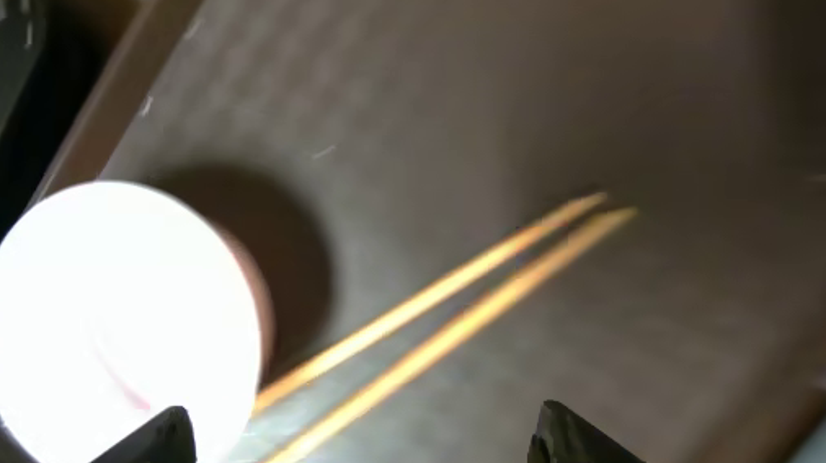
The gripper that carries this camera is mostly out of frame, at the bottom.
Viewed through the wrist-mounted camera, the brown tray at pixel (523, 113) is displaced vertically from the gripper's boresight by 3 cm up.
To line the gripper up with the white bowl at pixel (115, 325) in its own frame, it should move 12 cm to the left and 6 cm down.
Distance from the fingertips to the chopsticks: 14 cm.
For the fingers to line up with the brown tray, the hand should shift 7 cm to the right.
